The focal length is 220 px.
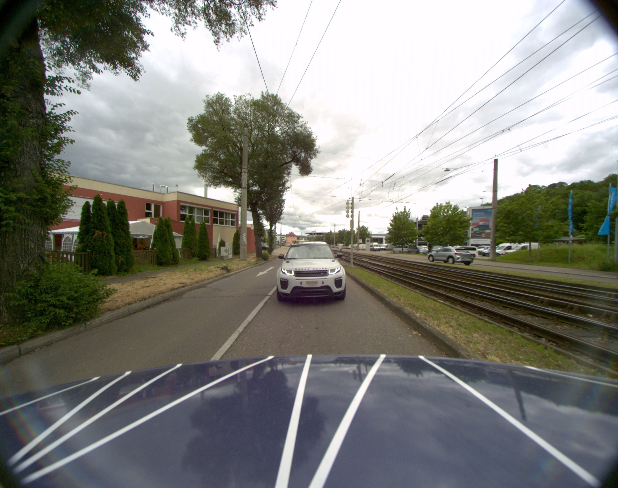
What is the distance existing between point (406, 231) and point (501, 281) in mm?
34571

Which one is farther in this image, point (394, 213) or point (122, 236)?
point (394, 213)

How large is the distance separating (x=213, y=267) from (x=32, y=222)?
9.45 metres

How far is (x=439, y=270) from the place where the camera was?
14.4 m

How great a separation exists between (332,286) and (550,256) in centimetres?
2977

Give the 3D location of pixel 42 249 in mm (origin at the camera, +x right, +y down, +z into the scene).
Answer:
(-4936, 58, 3998)

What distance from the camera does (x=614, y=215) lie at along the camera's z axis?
47.9 ft

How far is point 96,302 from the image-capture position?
14.7ft

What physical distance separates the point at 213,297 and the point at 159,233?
867cm

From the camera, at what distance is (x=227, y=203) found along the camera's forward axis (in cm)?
2874

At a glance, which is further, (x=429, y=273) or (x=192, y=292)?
(x=429, y=273)

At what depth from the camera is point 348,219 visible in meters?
14.1

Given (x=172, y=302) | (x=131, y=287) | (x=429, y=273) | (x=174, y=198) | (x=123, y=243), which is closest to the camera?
(x=172, y=302)

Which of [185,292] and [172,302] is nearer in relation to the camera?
[172,302]

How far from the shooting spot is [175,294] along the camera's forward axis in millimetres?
7205

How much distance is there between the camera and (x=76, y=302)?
394 centimetres

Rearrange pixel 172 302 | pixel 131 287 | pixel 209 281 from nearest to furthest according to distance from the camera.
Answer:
pixel 172 302
pixel 131 287
pixel 209 281

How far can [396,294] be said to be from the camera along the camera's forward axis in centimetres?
666

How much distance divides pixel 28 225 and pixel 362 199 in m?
19.4

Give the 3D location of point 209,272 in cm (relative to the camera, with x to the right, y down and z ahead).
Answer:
(-508, 133, 1097)

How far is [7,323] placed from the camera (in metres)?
3.43

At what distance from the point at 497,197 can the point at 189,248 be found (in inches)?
1225

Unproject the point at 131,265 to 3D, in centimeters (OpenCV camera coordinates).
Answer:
(-873, 92, 1060)
